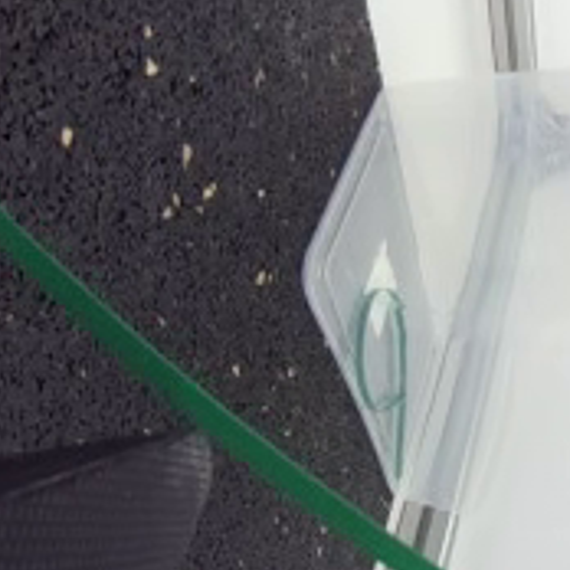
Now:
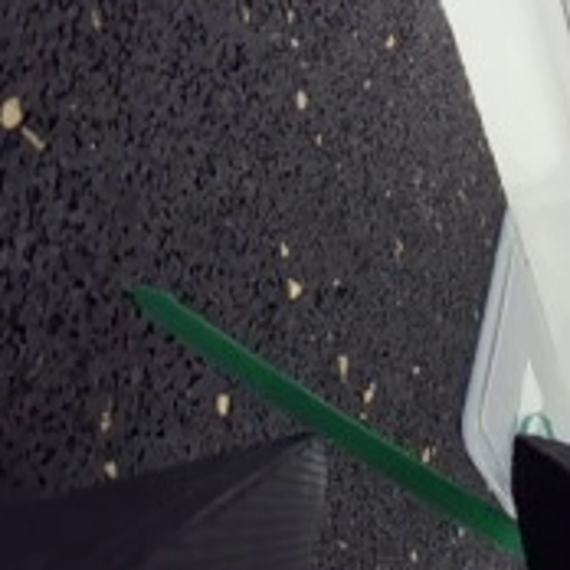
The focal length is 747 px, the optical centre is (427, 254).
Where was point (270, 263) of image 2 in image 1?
[132, 37]
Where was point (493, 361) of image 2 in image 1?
[343, 221]
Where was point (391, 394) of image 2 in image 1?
[231, 203]
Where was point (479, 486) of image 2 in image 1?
[316, 335]
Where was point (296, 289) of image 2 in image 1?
[153, 68]
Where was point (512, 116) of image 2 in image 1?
[406, 21]
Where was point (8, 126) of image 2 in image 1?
out of view
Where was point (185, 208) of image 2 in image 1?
out of view
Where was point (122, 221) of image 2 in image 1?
out of view
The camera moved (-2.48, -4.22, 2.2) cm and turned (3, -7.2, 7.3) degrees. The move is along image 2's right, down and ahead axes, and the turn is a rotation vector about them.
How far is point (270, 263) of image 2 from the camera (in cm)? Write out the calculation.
Same point in image 1: (132, 37)
Lens distortion: too large to triangulate
Depth ~ 17.4 cm
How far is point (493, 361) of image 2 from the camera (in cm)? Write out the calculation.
Same point in image 1: (343, 221)
Lens distortion: small
Without the rotation = (343, 221) rotated by (-3, 7.2, -7.3) degrees = (436, 265)
Disparity in y = 265 - 361 = -96 px
Pixels from centre = 265 - 254 = 11 px
Depth = (focal length * move down - pixels from centre * move ahead) / disparity = (747 * (-4.22) - 11 * 2.2) / (-96) = (-3152.34 - 24.2) / (-96) = -3176.54 / (-96) = 33.1 cm
